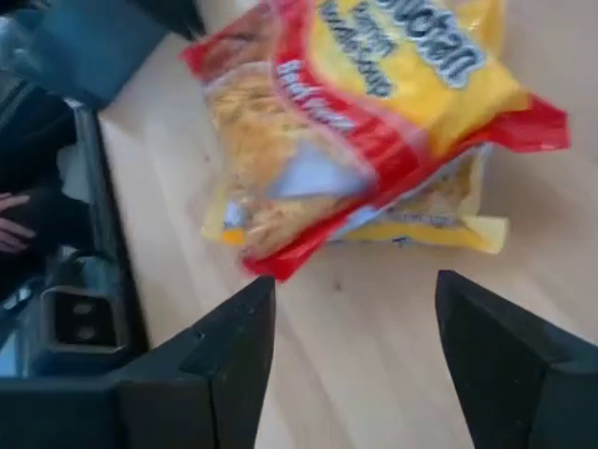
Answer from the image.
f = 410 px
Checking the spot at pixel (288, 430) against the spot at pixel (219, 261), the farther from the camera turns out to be the spot at pixel (219, 261).
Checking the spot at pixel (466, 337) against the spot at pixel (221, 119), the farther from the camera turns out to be the spot at pixel (221, 119).
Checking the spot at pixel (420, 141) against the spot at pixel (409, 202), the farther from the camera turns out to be the spot at pixel (409, 202).
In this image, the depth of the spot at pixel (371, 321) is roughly one hundred seventy millimetres.
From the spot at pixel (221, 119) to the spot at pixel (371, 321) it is one hundred four millimetres.
